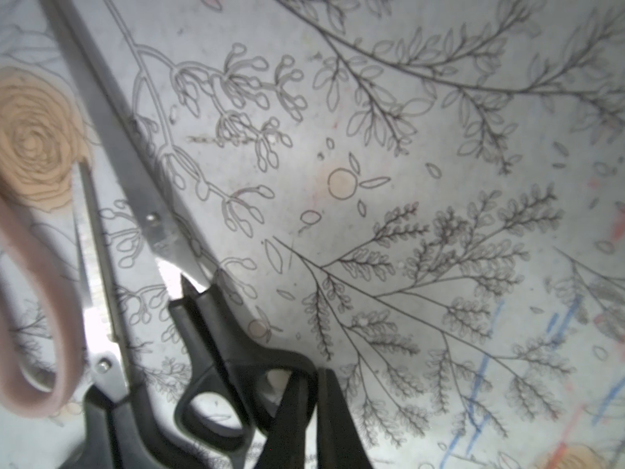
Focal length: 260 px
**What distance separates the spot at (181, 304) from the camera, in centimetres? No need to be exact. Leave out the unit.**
9

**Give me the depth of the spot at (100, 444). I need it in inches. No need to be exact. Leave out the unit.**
4

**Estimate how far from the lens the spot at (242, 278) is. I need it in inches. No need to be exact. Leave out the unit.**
3

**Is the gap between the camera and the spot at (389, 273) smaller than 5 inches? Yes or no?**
yes

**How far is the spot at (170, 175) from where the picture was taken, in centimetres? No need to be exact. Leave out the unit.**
8

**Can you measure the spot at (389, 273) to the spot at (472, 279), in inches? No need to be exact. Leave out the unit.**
1

